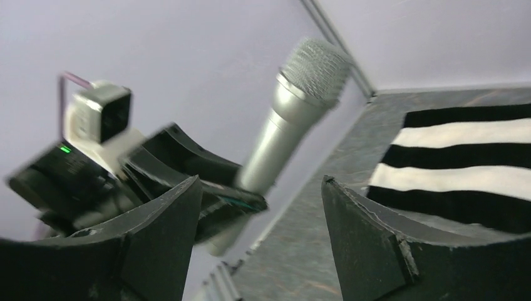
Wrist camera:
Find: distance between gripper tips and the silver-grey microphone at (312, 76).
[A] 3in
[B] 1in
[A] 3in
